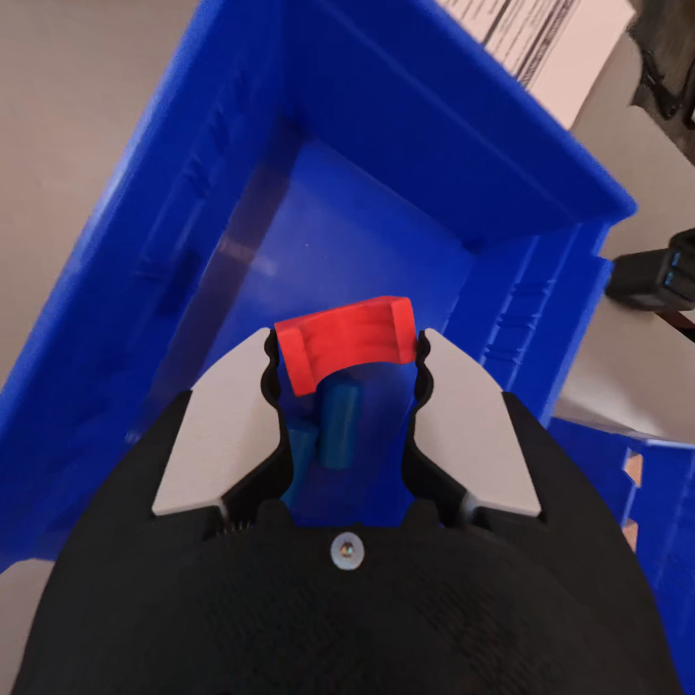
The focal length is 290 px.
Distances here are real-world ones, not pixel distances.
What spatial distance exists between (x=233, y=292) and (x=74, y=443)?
0.114m

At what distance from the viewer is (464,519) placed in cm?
6.4

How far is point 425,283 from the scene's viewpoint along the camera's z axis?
23.9 centimetres

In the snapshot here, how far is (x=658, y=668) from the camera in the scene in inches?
1.62

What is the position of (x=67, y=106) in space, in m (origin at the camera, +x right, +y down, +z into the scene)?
(-0.159, -0.137, 0.165)

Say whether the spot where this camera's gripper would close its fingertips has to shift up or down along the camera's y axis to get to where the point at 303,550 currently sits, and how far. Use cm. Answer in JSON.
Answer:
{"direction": "down", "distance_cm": 4.2}

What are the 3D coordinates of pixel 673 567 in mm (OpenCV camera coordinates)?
(362, 245, 324)

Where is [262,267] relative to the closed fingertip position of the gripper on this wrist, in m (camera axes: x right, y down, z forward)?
(-0.059, -0.048, 0.057)

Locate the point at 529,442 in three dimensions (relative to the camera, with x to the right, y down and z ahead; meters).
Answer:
(0.046, 0.024, 0.074)

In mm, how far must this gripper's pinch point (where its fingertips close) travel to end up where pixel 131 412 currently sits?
141

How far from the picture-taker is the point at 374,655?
0.129ft

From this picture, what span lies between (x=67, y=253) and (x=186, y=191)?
0.346ft

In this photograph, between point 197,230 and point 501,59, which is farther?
point 501,59

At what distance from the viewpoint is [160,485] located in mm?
64

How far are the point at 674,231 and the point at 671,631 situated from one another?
0.450m

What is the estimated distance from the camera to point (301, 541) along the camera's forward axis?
51mm

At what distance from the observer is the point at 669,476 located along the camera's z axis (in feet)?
1.143

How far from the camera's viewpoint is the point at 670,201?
0.345 meters

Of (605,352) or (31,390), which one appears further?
(605,352)

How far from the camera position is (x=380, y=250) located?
22.5 cm

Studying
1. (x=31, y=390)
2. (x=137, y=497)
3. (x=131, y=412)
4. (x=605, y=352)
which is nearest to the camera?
(x=137, y=497)

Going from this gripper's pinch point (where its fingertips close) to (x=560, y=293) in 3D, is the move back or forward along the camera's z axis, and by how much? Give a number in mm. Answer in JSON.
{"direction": "forward", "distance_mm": 29}

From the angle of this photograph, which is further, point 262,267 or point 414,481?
point 262,267

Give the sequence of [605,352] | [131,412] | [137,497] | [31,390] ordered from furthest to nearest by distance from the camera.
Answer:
[605,352]
[131,412]
[31,390]
[137,497]

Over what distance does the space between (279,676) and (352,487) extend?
215mm

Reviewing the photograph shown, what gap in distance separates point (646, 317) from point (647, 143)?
195mm

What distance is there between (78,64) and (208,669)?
10.76 inches
